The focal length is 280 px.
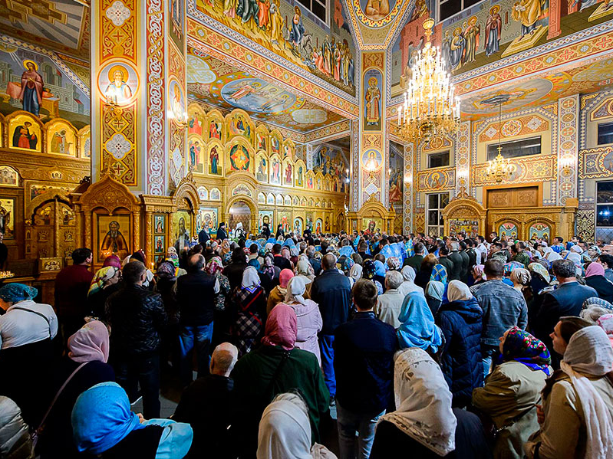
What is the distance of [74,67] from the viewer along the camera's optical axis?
10.9 metres

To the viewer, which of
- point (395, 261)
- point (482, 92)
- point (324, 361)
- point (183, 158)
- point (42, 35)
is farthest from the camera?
point (482, 92)

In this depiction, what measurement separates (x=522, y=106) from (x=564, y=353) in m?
16.5

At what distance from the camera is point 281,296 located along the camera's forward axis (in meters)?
3.27

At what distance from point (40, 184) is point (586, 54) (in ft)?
63.3

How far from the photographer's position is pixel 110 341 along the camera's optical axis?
2632 millimetres

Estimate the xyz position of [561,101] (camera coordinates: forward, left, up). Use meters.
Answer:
(12.67, -11.63, 5.84)

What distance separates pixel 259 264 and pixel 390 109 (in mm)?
12602

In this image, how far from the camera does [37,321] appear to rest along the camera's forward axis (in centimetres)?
227

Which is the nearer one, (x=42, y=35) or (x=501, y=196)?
(x=42, y=35)

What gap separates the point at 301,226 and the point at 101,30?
13.4 metres

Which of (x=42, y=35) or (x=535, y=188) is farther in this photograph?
(x=535, y=188)

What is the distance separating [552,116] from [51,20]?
19.7 metres

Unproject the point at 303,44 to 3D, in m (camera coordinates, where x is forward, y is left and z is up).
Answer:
(12.30, 0.12, 8.01)

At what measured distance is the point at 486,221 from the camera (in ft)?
48.4

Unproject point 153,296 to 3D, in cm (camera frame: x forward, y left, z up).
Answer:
(271, 143, -64)

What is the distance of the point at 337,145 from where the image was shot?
20.6 meters

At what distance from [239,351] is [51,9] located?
1132 centimetres

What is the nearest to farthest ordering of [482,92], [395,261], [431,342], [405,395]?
[405,395]
[431,342]
[395,261]
[482,92]

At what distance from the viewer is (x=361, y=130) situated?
1439 centimetres

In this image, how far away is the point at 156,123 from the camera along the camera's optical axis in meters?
6.47

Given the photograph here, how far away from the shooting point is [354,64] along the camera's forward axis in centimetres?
1455

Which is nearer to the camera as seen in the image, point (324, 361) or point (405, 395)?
point (405, 395)
